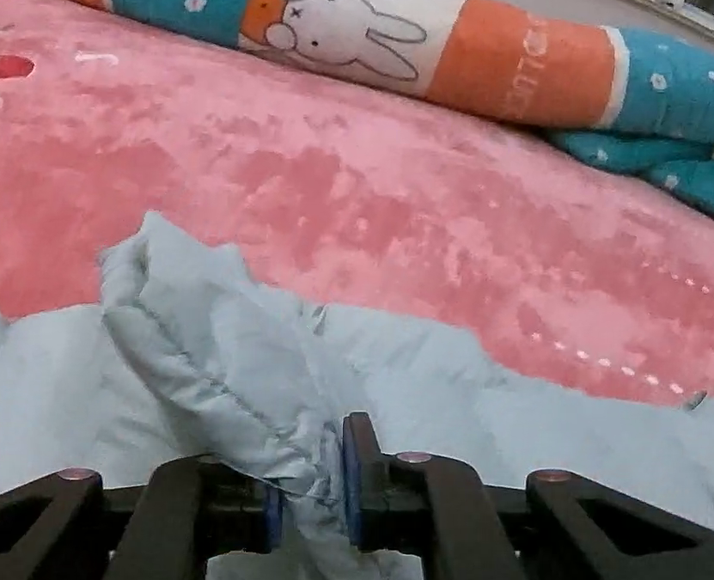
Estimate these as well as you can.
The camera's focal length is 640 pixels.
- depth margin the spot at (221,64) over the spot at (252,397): 594 millimetres
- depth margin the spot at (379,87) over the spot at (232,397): 689 millimetres
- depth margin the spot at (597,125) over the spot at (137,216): 419 millimetres
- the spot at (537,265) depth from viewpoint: 450 millimetres
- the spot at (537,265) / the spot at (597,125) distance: 430 millimetres
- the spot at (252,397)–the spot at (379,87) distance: 743 millimetres
